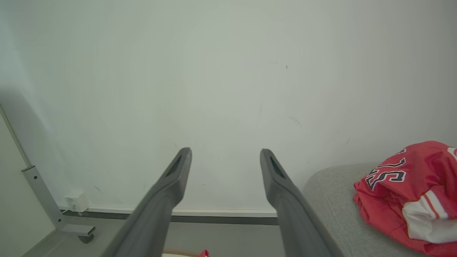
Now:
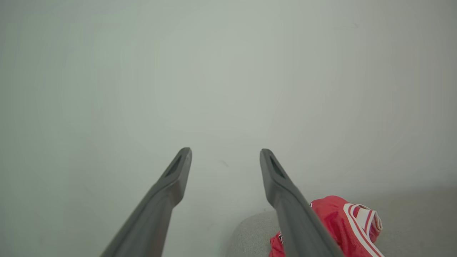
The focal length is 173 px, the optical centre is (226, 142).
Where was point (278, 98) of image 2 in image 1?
[361, 40]
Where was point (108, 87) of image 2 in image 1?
[186, 52]
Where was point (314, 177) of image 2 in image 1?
[400, 132]
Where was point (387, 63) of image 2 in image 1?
out of view
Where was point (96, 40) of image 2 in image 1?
[173, 8]
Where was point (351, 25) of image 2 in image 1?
out of view
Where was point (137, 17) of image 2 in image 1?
out of view
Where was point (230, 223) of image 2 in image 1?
[299, 178]
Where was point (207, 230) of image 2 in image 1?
hidden
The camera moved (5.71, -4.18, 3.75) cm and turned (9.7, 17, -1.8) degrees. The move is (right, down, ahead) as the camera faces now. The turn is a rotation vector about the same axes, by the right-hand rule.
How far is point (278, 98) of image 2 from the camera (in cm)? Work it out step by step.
Same point in image 1: (361, 40)
Lens distortion: too large to triangulate
Depth by eye ≈ 52.5 cm
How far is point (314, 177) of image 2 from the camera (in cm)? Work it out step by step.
Same point in image 1: (400, 132)
Lens distortion: too large to triangulate
Depth by eye ≈ 59.2 cm
